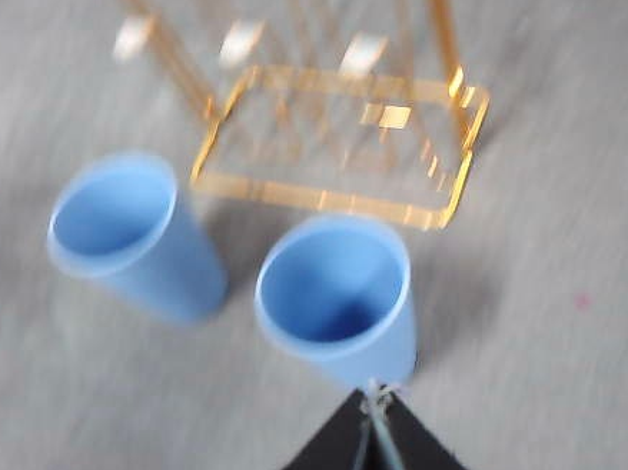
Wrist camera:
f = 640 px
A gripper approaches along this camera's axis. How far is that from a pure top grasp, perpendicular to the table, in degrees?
37
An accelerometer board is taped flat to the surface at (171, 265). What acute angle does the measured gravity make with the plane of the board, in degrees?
6
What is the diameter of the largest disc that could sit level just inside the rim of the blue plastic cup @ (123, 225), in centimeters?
7.7
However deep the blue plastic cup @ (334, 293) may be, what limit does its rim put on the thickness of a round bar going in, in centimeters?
8.0
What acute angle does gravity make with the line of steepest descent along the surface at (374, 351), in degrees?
7
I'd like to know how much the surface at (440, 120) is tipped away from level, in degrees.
2
